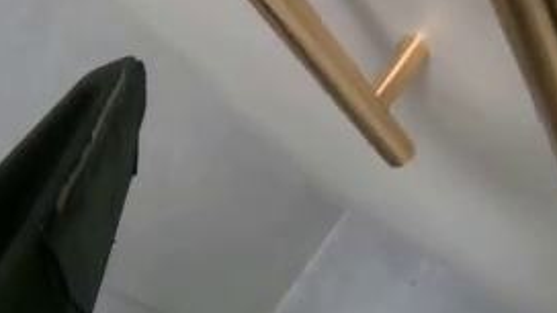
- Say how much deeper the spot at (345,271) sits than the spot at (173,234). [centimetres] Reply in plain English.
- 16.6 centimeters, approximately.
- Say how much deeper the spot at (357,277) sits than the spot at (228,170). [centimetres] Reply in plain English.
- 15.0 centimeters, approximately.
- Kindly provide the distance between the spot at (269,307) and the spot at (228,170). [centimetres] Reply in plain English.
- Roughly 22.5 centimeters in a straight line.
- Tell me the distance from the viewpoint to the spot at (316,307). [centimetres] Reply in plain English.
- 87.2 centimeters.
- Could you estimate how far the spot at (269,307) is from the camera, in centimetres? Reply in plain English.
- It's 84.9 centimeters away.
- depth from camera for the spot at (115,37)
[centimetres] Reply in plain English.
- The depth is 55.6 centimeters.
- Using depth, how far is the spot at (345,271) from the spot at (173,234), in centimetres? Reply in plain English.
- Roughly 26.2 centimeters in a straight line.
